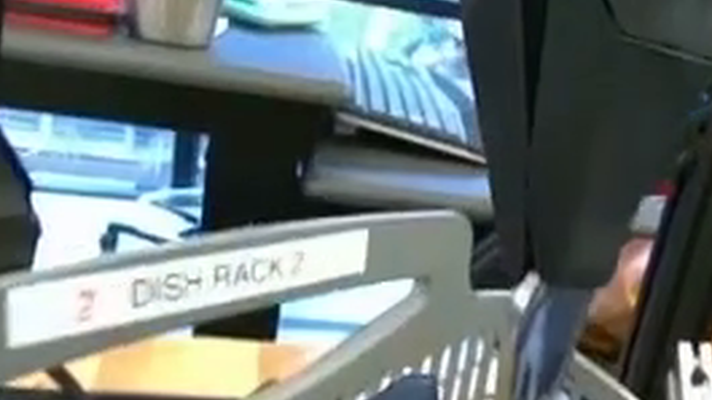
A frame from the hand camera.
From the lens, the surface at <321, 234> is about 21.8 centimeters away.
distance from the surface at <431, 167> to the surface at <6, 165> is roughly 47.8 centimeters
Out of the surface at <30, 251> and the surface at <270, 229>, the one further from the camera is the surface at <30, 251>.
